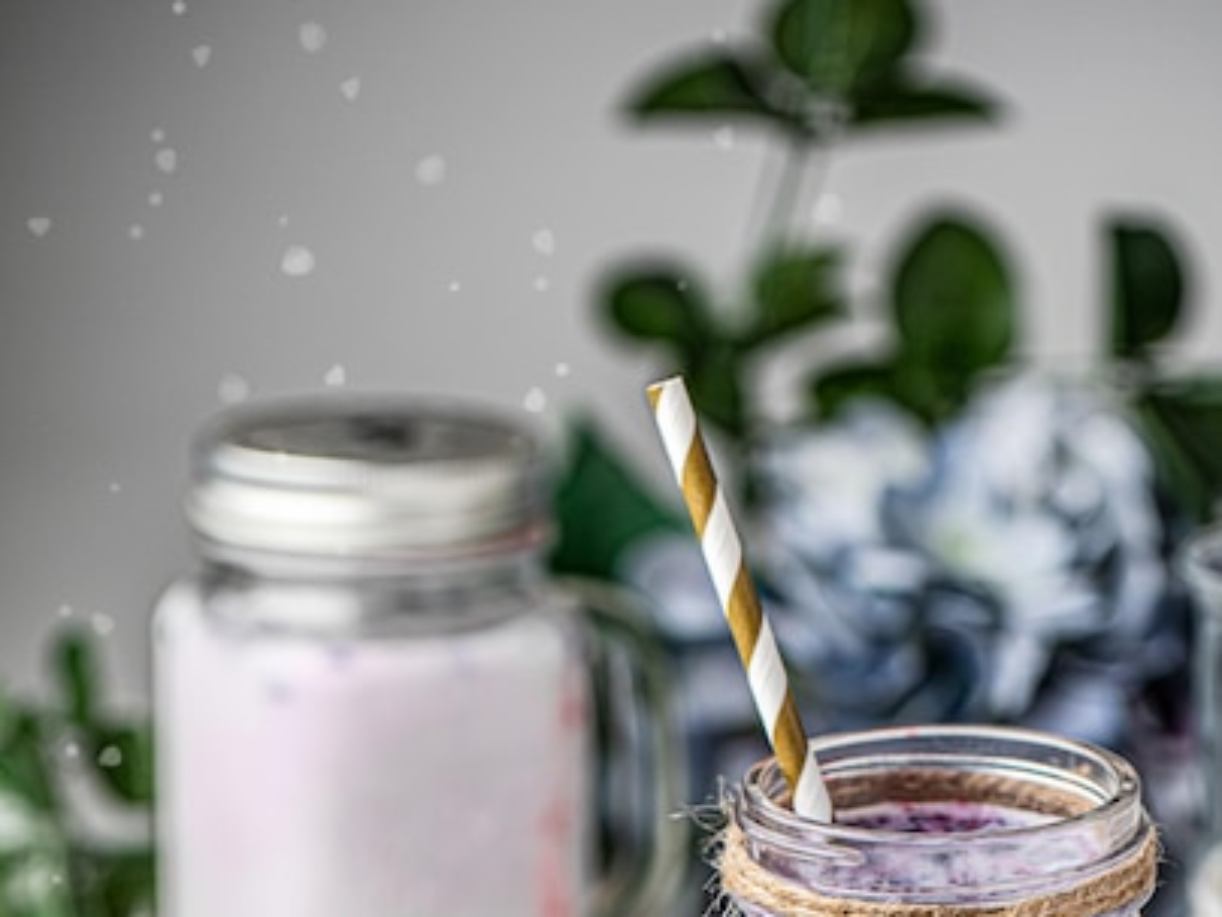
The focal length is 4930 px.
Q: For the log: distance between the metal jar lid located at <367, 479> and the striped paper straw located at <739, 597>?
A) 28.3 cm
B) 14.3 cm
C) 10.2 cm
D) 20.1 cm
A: D
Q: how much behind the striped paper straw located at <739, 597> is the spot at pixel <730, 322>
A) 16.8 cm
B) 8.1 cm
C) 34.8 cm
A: C
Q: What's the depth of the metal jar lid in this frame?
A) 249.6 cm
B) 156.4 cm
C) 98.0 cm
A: C
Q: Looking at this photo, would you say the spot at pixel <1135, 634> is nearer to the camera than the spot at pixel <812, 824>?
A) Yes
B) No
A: B
